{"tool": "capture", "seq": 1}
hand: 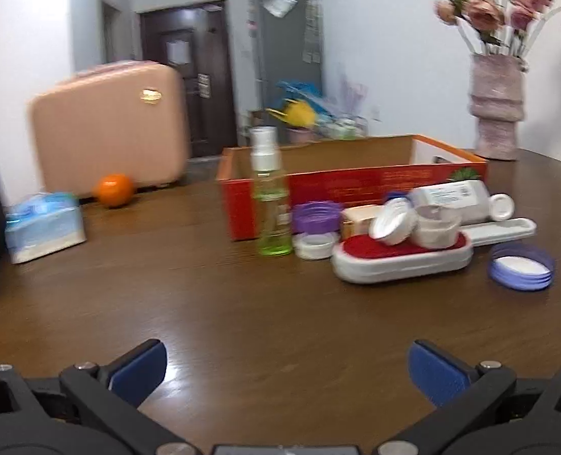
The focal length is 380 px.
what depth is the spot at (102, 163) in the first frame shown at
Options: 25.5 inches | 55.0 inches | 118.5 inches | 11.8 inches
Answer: 25.5 inches
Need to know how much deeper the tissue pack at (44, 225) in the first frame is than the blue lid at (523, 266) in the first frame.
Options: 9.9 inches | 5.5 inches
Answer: 5.5 inches
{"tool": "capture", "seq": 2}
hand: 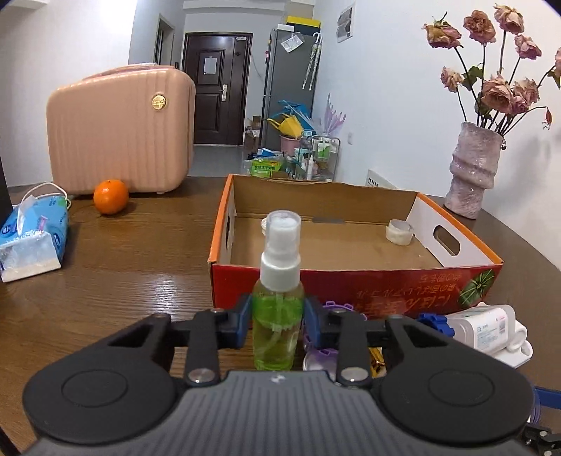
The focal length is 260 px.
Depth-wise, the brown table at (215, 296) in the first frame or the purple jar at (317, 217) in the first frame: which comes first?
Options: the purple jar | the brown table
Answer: the brown table
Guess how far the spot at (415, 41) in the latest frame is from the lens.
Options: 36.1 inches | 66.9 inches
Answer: 36.1 inches
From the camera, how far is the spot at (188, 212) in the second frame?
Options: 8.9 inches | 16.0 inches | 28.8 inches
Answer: 16.0 inches
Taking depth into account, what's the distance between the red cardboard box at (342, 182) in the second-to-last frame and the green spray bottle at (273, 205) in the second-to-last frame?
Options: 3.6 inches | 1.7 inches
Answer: 3.6 inches
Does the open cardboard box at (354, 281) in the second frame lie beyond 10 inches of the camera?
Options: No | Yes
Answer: No
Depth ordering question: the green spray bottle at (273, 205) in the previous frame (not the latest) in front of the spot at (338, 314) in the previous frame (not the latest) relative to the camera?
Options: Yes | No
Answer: No
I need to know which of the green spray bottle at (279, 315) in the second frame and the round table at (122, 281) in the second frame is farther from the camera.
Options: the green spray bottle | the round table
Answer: the round table
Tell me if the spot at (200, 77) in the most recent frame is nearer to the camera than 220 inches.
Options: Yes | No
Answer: Yes
